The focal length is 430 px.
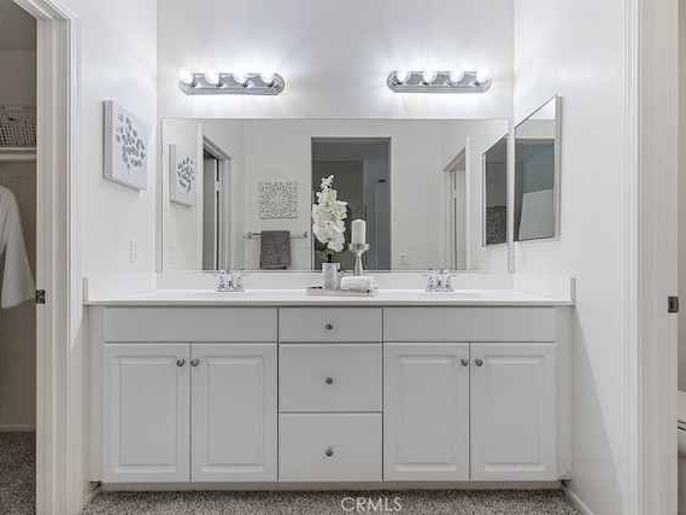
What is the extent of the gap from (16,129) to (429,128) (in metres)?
2.25

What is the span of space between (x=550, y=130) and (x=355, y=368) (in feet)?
4.50

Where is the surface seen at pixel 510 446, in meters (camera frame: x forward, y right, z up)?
(1.75, 0.69, -0.78)

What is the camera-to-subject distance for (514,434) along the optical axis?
1746mm

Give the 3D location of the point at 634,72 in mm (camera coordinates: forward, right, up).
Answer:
(1370, 942, 596)

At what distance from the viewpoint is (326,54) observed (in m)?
2.44

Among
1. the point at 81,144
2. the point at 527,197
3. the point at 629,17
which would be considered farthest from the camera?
the point at 527,197

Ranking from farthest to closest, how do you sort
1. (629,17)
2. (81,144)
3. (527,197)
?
(527,197), (81,144), (629,17)

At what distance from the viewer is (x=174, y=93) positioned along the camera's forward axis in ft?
7.98

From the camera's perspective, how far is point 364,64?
2426mm

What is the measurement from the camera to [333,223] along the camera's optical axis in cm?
215

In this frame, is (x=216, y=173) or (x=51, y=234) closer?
(x=51, y=234)

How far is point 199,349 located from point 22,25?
1937mm

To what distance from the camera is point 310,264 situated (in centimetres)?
240

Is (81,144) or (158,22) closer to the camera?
(81,144)

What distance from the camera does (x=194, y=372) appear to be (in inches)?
69.3

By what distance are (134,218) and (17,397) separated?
135 cm

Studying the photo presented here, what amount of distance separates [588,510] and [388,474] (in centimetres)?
77

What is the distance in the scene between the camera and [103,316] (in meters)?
1.77

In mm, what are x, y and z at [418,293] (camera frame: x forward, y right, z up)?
(2186, 389, -185)

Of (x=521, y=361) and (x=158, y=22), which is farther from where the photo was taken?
(x=158, y=22)

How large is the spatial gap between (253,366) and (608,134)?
160 centimetres

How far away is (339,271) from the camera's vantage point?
2.27 metres
